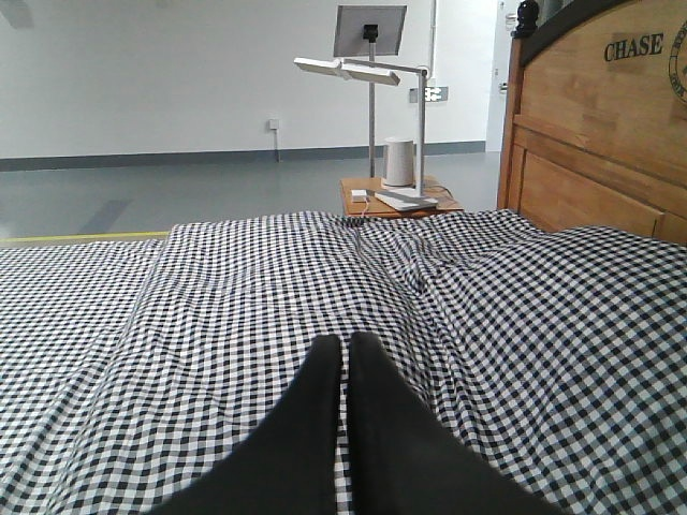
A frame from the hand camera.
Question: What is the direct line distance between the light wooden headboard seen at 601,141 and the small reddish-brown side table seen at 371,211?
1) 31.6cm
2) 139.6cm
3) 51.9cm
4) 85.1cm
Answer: 4) 85.1cm

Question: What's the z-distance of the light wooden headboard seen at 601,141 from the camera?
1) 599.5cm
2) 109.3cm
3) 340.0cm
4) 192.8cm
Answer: 2) 109.3cm

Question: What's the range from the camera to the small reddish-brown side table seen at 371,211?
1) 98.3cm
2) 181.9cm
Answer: 2) 181.9cm

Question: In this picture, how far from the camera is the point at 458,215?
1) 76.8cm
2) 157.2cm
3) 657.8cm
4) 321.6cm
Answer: 2) 157.2cm

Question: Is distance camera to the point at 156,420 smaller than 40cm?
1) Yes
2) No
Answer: 2) No

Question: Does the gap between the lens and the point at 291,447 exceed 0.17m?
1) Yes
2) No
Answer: 2) No

